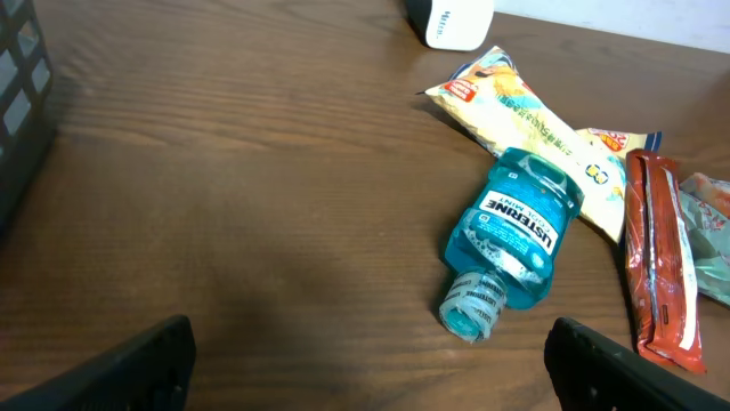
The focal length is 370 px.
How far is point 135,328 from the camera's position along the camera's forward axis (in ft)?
0.625

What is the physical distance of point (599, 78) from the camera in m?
0.532

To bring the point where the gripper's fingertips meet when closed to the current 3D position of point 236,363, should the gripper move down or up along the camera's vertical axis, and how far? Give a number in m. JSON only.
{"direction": "down", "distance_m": 0.049}

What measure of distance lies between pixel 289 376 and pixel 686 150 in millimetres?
541

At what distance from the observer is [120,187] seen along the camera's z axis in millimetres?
239

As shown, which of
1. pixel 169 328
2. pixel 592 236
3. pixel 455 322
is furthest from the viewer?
pixel 592 236

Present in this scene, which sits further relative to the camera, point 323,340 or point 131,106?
point 131,106

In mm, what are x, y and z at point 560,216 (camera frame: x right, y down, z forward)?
(144, 7, 274)

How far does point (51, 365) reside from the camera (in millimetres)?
173

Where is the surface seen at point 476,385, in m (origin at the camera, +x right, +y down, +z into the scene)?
(0.064, 0.105, 0.216)

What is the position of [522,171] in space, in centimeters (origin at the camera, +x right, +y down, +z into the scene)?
(12.2, -2.7, 29.0)

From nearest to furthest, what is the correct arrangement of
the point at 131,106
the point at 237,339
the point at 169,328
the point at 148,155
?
the point at 169,328 < the point at 237,339 < the point at 148,155 < the point at 131,106

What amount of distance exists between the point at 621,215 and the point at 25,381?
40.0cm

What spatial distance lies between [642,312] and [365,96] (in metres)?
0.289

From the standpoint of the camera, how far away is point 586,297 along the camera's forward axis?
0.276 m

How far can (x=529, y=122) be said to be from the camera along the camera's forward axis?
0.325 m

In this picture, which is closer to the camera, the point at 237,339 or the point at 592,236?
the point at 237,339

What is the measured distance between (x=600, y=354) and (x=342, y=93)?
32.7 centimetres

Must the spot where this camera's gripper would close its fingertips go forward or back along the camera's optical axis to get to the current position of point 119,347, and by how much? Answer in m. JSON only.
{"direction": "back", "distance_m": 0.019}

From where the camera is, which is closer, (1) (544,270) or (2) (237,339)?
(2) (237,339)

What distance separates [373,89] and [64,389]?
35.4 centimetres

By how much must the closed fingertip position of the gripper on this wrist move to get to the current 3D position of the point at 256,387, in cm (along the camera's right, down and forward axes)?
(-5.6, 5.9, 9.3)

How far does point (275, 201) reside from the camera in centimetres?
26.1

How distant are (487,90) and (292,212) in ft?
0.677

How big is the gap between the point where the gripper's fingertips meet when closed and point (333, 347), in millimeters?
125

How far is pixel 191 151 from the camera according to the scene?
0.890 feet

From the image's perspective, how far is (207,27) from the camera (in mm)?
374
